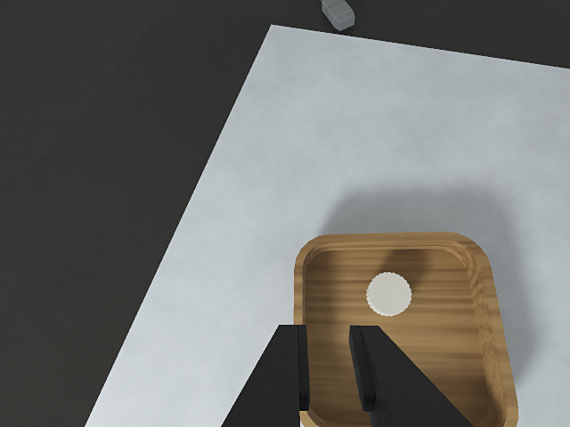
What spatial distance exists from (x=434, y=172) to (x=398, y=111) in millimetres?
58

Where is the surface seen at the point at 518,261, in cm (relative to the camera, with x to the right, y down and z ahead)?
(14.9, 3.0, 21.7)

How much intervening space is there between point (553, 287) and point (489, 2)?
0.243 m

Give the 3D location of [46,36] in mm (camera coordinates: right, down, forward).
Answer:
(-1177, -877, 1677)

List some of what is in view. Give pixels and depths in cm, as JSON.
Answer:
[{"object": "cap", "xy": [388, 294], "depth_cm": 20.3}, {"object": "tray", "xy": [427, 331], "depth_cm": 20.7}, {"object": "USB stick", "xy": [338, 13], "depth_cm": 29.8}]

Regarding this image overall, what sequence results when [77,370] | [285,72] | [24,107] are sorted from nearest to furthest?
[77,370] < [285,72] < [24,107]

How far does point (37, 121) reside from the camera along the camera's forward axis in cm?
148.7

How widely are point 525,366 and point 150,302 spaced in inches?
9.40

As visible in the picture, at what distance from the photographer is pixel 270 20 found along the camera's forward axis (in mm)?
320

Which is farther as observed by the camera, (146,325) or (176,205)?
(176,205)

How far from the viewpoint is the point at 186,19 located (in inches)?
13.24

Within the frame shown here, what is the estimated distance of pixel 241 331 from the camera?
0.737ft

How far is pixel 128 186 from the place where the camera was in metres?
0.277

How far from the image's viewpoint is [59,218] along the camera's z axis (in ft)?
0.904

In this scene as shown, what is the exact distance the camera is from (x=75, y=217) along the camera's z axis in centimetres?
27.4

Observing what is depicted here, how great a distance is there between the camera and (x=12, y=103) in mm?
1547

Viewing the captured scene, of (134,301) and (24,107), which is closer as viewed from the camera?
(134,301)

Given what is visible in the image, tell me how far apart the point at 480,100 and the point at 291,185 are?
0.159m
